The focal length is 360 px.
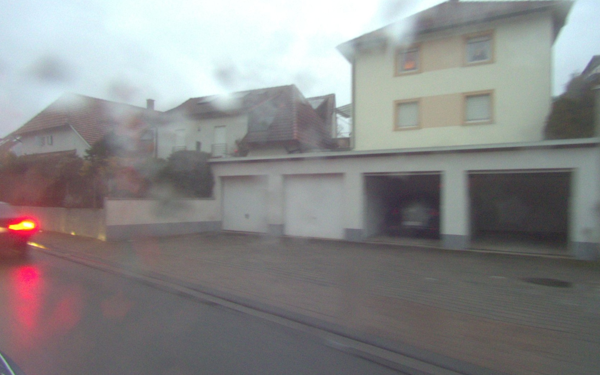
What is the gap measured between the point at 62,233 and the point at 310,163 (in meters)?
9.97

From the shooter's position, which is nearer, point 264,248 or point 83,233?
point 264,248

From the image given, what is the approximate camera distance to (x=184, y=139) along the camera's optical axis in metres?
24.7

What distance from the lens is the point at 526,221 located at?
14.0 meters

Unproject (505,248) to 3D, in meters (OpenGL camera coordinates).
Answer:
(5.62, -1.64, -9.91)

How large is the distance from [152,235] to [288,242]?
468 cm

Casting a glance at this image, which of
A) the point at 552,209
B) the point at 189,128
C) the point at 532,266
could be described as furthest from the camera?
the point at 189,128

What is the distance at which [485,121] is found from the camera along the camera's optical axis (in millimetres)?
17553

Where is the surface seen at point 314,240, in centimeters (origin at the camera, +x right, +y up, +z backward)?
(47, -171, -1191)

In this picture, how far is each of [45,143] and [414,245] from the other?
107 feet

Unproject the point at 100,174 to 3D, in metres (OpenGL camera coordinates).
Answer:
(-6.70, 0.44, -11.95)

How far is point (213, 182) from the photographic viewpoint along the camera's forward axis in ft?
45.6

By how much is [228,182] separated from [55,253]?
607 cm

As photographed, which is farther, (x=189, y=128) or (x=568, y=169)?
(x=189, y=128)

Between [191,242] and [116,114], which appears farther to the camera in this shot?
[116,114]

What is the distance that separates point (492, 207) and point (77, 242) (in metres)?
15.3

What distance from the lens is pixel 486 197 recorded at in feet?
47.7

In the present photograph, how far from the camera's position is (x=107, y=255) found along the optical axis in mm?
11205

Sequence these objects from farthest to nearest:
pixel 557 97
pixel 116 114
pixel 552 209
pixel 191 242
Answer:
pixel 116 114, pixel 557 97, pixel 552 209, pixel 191 242

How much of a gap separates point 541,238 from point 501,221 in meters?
2.29

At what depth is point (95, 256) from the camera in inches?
358

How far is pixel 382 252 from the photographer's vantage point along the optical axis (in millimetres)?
9641

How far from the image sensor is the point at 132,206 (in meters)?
11.8
